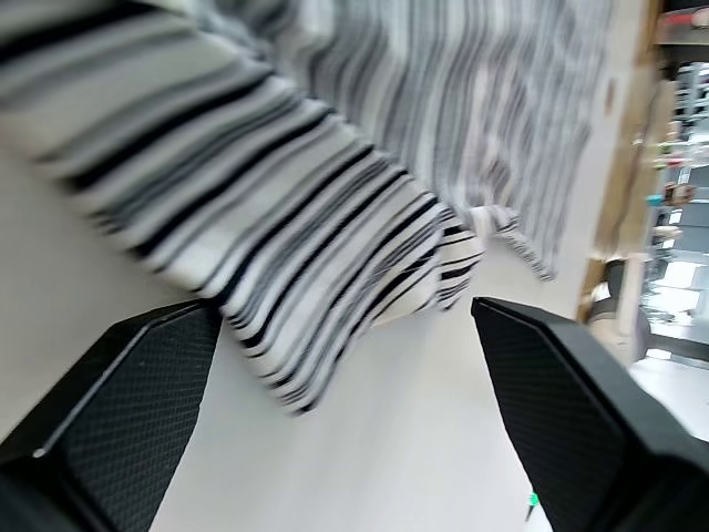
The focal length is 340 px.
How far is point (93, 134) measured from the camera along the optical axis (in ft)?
0.24

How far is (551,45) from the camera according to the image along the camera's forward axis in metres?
0.23

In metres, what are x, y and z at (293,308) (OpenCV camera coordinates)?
(-0.018, 0.007, 0.103)

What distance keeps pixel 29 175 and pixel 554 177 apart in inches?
13.58

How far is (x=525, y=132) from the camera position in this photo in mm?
227

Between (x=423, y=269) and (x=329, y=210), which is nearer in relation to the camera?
(x=329, y=210)

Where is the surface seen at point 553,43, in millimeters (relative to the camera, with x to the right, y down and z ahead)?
(140, -168, 232)

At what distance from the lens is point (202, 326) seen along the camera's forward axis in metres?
0.08

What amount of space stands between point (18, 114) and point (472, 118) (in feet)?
0.55

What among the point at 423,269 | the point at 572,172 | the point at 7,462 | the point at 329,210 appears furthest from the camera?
the point at 572,172

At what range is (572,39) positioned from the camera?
259 mm

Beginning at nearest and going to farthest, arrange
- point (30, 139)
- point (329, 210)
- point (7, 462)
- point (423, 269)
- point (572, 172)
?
point (7, 462), point (30, 139), point (329, 210), point (423, 269), point (572, 172)

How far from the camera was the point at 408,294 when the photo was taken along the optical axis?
5.65 inches

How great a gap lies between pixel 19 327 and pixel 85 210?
29mm

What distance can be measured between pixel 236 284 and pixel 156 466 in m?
0.04

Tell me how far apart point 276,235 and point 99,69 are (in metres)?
0.05

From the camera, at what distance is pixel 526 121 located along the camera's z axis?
0.23 metres

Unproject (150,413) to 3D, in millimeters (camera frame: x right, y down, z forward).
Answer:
(-39, 25, 66)

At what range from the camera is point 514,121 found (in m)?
0.21

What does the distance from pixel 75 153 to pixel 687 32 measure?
39.01 inches

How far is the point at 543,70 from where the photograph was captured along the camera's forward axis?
0.23 m

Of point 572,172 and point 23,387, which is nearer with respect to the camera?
point 23,387

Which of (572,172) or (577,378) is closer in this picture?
(577,378)
